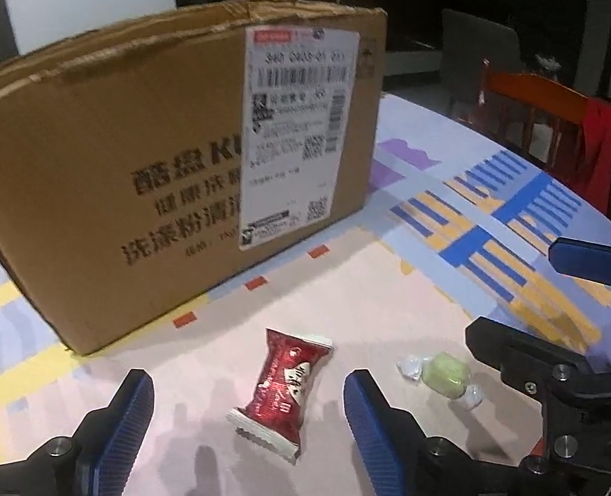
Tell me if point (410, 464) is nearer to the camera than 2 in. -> No.
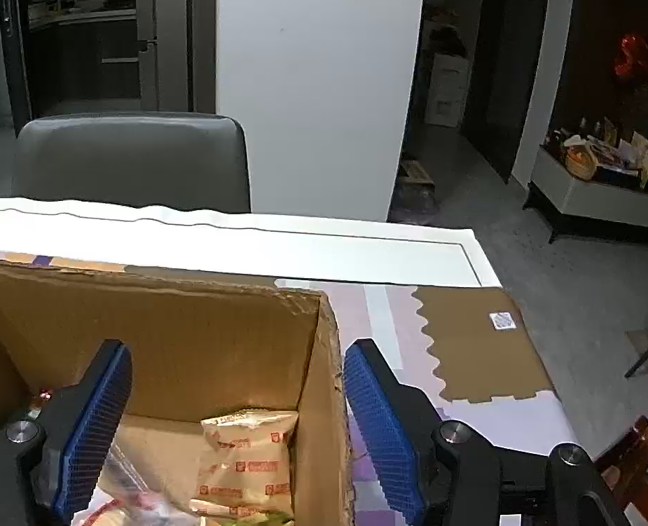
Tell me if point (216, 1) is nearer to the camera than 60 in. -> Yes.
